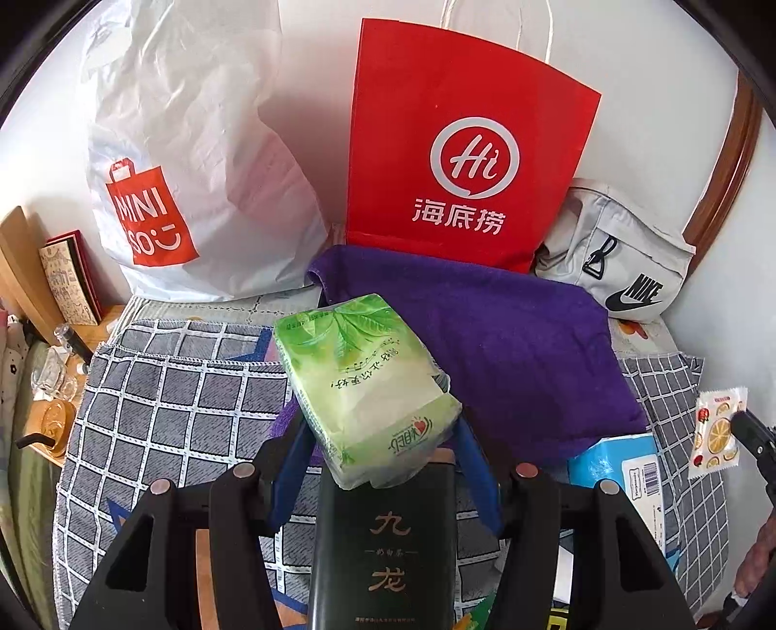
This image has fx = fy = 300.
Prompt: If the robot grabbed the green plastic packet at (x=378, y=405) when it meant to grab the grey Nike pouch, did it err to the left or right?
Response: left

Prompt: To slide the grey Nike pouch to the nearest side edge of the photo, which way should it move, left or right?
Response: right

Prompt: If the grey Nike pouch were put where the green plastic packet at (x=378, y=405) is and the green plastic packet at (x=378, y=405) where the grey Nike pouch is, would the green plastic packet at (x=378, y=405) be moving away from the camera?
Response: yes

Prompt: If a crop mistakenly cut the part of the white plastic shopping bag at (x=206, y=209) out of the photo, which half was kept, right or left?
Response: right

